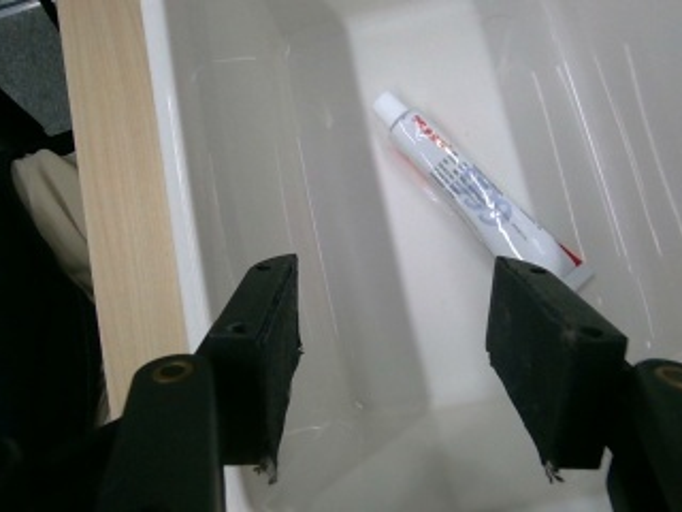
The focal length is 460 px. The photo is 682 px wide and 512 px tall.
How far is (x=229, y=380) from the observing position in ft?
0.239

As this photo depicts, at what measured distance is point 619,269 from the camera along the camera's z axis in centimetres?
22.5

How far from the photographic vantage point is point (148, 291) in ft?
0.869

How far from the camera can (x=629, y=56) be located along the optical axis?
9.35 inches

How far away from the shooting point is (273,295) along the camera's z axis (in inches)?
3.37

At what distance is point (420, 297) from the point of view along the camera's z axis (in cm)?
23.9

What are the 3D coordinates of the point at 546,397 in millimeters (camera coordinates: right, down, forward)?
(34, 24, 76)

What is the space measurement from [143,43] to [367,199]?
0.578 ft

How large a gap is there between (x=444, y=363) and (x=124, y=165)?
21.7cm

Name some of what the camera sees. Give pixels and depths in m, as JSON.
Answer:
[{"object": "white toothpaste tube", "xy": [478, 197], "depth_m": 0.227}]

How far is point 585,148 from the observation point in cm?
23.6

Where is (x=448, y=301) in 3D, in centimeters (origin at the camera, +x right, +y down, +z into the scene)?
(5.5, 2.3, 23.6)

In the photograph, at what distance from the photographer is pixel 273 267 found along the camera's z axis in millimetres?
98

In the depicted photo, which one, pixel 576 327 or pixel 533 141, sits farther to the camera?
pixel 533 141

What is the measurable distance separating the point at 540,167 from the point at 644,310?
3.41 inches

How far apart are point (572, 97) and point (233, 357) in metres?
0.240

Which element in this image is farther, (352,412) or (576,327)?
(352,412)

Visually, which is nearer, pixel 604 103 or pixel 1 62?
pixel 604 103
